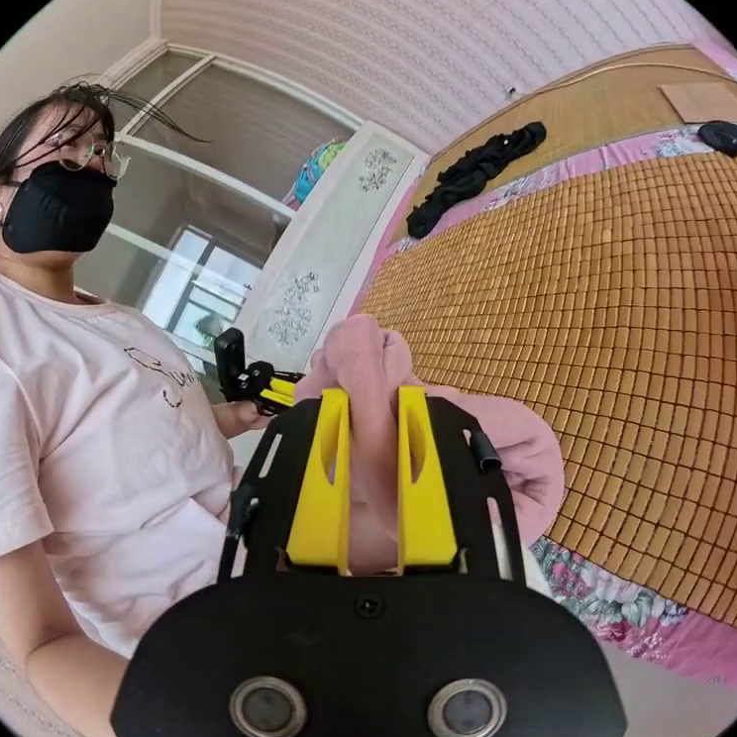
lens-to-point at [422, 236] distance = 1180 mm
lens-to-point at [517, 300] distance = 577 mm
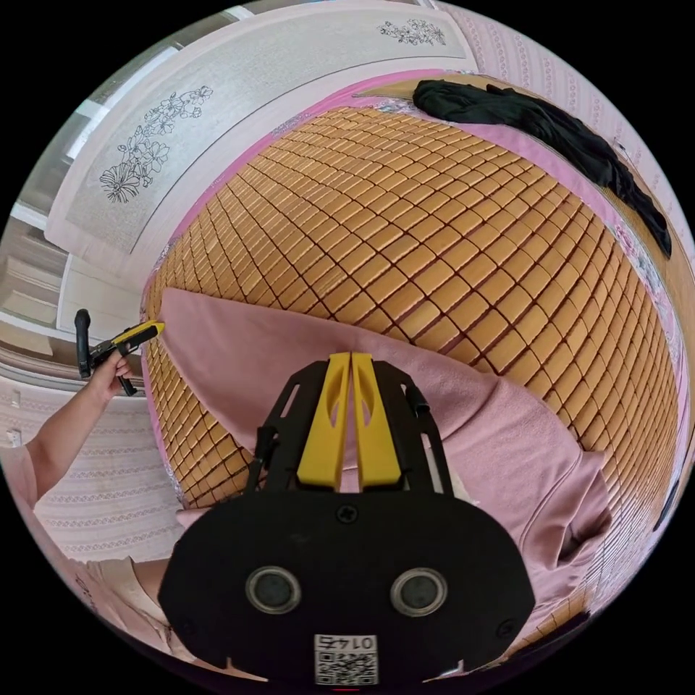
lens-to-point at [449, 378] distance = 142 mm
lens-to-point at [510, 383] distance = 125 mm
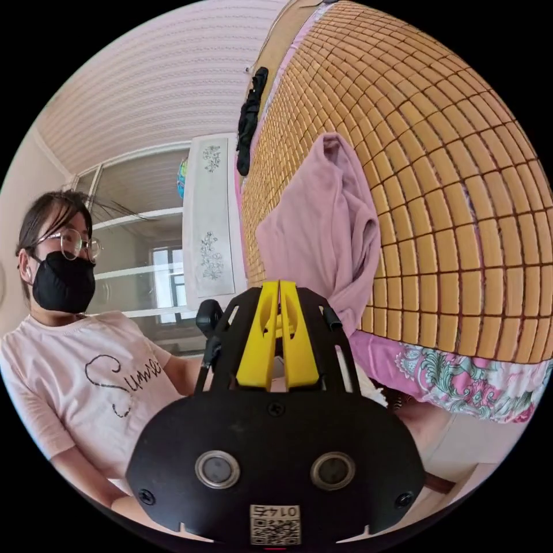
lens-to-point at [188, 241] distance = 1276 mm
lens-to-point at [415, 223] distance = 132 mm
